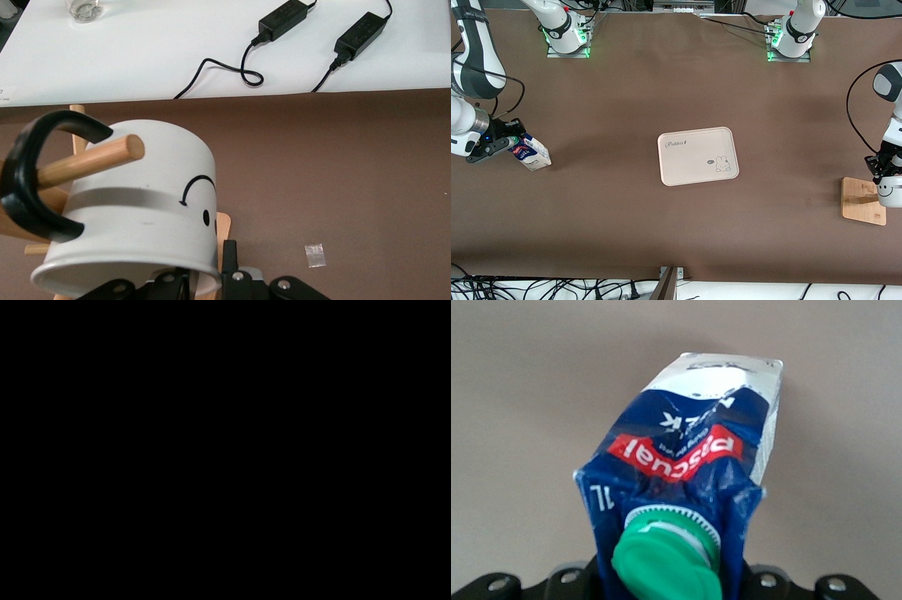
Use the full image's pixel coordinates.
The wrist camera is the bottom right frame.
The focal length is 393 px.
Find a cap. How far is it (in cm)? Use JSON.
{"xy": [668, 567], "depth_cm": 10.8}
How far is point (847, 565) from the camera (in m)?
0.378
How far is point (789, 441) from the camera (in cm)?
35.5
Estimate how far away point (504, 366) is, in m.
0.368
